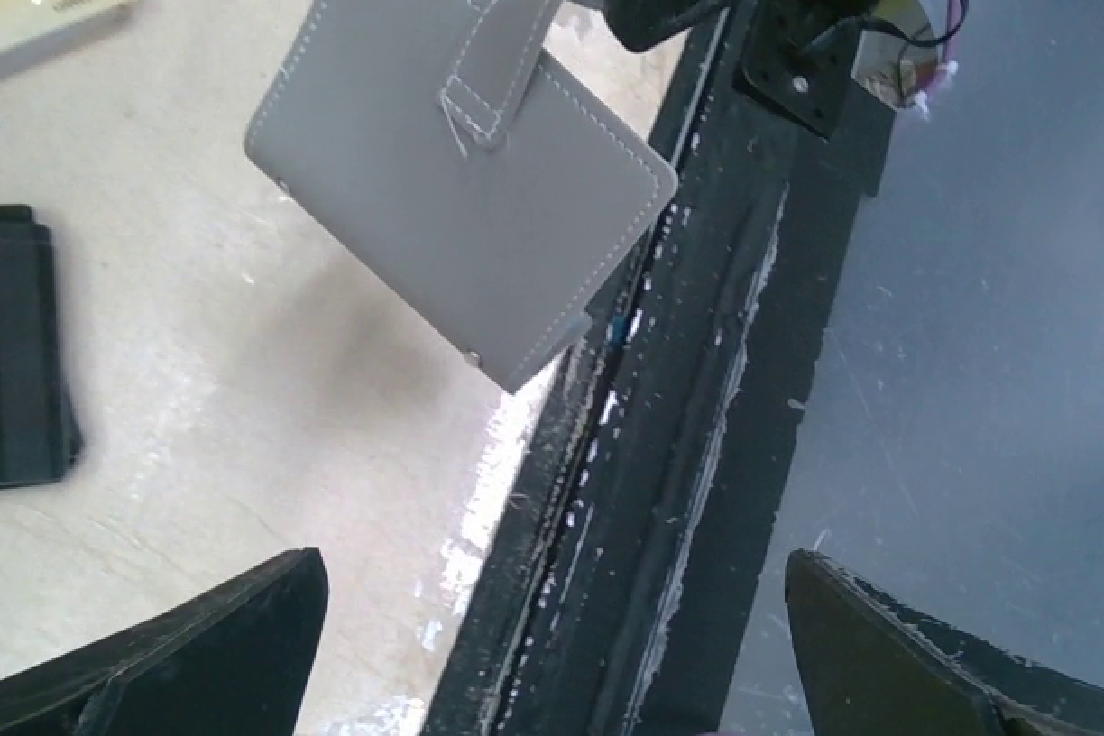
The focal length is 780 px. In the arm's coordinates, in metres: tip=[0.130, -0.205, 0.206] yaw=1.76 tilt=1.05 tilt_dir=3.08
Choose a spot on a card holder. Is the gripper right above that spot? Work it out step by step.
Card holder: pixel (444, 148)
Spot straight below the gripper: (380, 562)
Offset right in the image ≈ -0.014 m (measured in the arm's xy plane; from this camera angle, the point appears right of the landing spot)
Offset up in the image ≈ 0.102 m
Image right, in the arm's axes = (cos(yaw), sin(yaw)) = (cos(1.76), sin(1.76)) = (-0.188, 0.982)
Image up, in the arm's axes = (-sin(yaw), cos(yaw)) = (-0.982, -0.188)
Move = offset right × image right + offset up × image up = -0.014 × (-0.188, 0.982) + 0.102 × (-0.982, -0.188) = (-0.098, -0.033) m
New position = tip + move = (0.130, -0.205) + (-0.098, -0.033) = (0.032, -0.238) m
Length of the move = √((-0.098)² + (-0.033)²) = 0.103 m
Lined up (within 0.02 m)? 0.103 ≥ 0.02, so no
